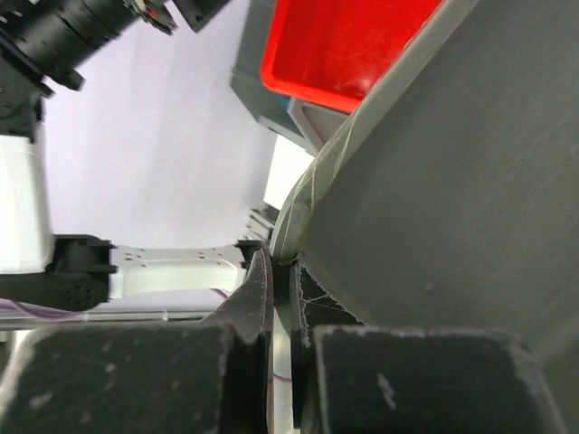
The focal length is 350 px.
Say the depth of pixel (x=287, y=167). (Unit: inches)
It's roughly 31 in from the lens.
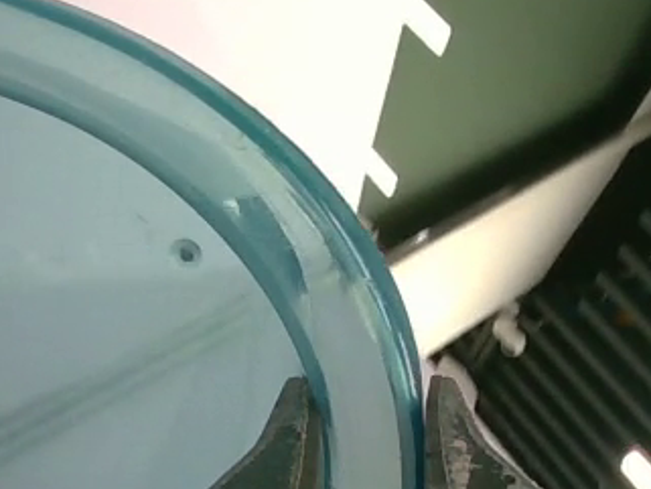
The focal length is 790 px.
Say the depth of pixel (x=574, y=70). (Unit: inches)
It's roughly 56 in from the lens.
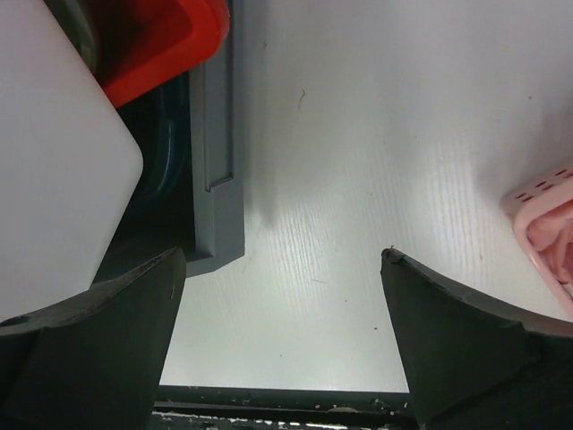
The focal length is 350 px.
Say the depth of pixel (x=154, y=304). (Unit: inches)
It's roughly 5 in from the lens.
